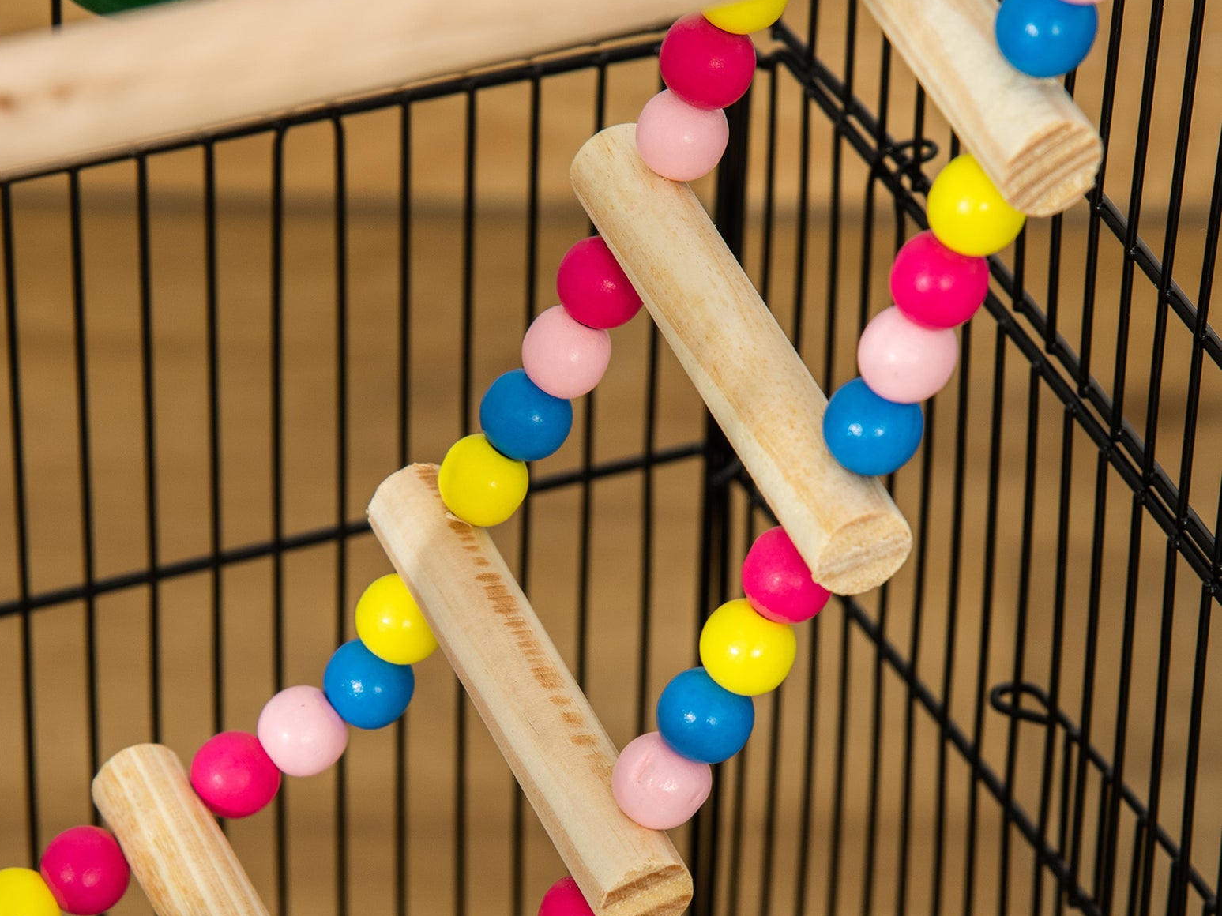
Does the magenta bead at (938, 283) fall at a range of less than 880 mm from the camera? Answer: yes
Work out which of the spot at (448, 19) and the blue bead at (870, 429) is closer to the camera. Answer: The spot at (448, 19) is closer.
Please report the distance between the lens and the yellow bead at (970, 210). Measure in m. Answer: 0.408 m or so.
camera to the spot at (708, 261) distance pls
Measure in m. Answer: I'd estimate 0.449 m.
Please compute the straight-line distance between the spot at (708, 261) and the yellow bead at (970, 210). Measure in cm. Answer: Roughly 5.3 cm.
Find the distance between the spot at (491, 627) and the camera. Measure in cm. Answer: Roughly 48.1 cm.
